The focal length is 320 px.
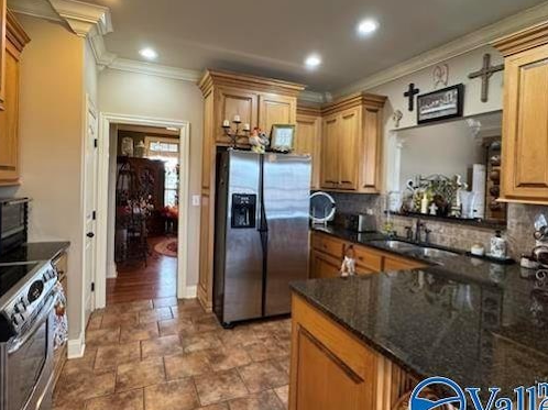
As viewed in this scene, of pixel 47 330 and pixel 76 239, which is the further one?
pixel 76 239

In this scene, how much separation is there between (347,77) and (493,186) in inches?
79.8

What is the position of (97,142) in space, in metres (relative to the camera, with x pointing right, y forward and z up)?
(-1.82, 3.30, 0.66)

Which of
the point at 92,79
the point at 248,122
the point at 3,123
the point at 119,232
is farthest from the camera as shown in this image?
the point at 119,232

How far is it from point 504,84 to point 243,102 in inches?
91.5

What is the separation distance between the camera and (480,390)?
839mm

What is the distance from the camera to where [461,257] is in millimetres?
2590

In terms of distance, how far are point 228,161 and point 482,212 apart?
92.7 inches

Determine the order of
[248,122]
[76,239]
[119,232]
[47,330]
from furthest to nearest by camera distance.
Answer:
1. [119,232]
2. [248,122]
3. [76,239]
4. [47,330]

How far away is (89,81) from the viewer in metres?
2.79

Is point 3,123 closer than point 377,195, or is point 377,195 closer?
point 3,123

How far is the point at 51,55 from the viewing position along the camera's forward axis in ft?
7.70

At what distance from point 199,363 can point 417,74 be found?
3367 mm

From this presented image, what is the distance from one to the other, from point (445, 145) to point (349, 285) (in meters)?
2.38

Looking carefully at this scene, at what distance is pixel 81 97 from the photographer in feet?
7.97

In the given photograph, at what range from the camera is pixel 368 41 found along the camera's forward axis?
2.86 metres

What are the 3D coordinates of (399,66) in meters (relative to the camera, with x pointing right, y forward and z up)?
(1.34, 3.39, 1.48)

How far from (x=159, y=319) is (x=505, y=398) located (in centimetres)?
312

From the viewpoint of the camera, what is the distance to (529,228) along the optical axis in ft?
7.75

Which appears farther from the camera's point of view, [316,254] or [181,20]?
[316,254]

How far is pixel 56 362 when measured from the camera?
6.88 ft

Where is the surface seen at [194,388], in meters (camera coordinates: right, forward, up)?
(-0.55, 2.28, -1.25)

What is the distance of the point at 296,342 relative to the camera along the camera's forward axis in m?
1.61
